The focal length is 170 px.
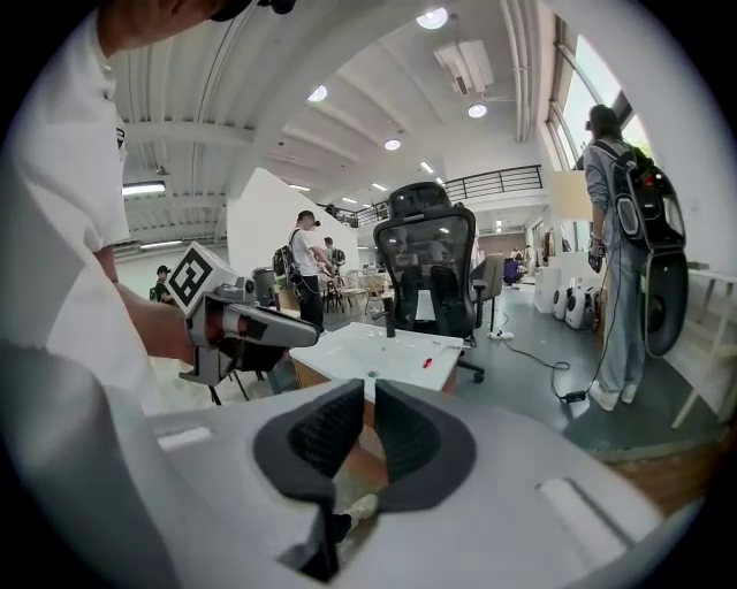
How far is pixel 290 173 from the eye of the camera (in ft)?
16.872

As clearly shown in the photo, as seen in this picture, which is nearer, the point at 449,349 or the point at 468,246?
the point at 449,349

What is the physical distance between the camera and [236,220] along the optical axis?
2.624 m

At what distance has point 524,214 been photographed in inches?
164.64

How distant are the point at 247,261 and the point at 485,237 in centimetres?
683.2

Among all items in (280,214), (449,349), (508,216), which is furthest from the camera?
(508,216)

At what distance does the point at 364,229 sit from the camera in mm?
6472

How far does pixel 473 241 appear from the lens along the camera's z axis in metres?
0.711

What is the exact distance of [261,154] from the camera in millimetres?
1595

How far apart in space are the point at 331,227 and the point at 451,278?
4786 millimetres

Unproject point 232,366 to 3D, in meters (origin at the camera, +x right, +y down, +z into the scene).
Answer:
(-0.167, 0.087, 0.170)

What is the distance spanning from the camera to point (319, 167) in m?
5.435

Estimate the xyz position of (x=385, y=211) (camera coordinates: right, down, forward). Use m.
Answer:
(0.620, -3.406, 6.680)

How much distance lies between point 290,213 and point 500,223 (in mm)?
6326

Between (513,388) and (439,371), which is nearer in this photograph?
(439,371)

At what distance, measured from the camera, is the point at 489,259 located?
4.282 ft

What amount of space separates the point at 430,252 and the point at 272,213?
3.835 metres

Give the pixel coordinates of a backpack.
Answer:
(625, 227)

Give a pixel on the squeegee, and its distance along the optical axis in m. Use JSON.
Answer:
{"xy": [448, 342], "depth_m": 0.625}
